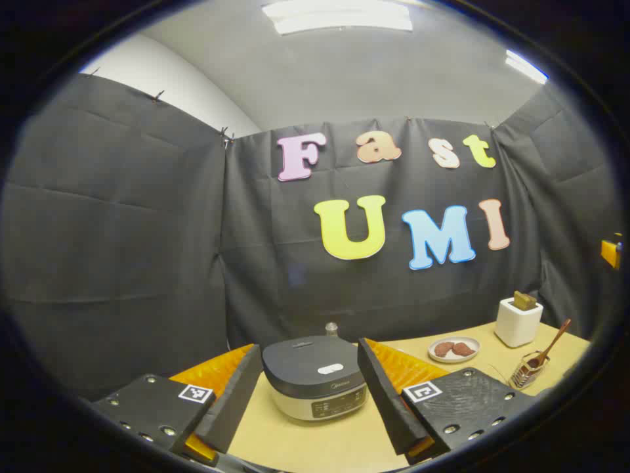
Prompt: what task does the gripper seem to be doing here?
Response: The open gripper seems to be approaching the countertop cooker, maybe to operate or open it.

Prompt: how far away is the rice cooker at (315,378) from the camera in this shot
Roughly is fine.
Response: about 27 cm

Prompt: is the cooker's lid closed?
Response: Yes, it's closed.

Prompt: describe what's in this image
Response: An open two-finger gripper faces a closed cooker on a light wood table, with a plate of brown food, a white toaster and a holder with a wooden-handled utensil to the right, and colorful letters on a black curtain behind.

